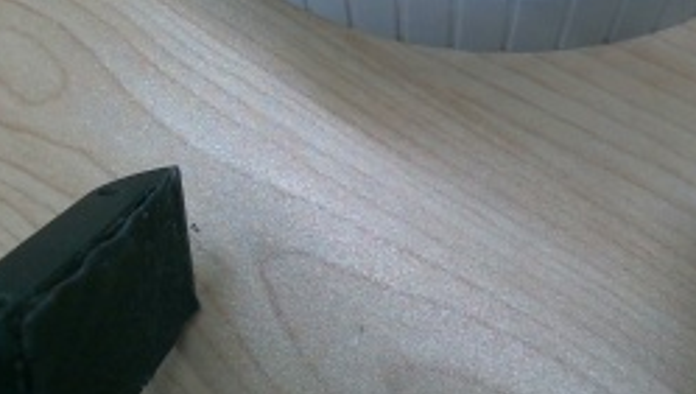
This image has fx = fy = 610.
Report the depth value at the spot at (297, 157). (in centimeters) 11.0
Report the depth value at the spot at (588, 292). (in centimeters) 9.5
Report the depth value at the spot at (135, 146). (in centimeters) 11.5
